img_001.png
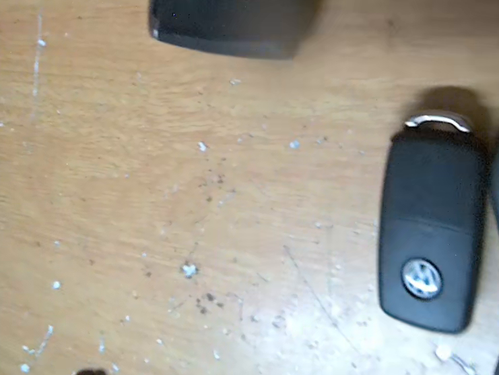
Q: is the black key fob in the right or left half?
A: right
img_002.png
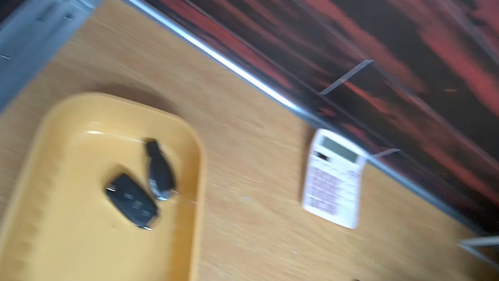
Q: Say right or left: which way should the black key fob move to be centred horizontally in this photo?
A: right
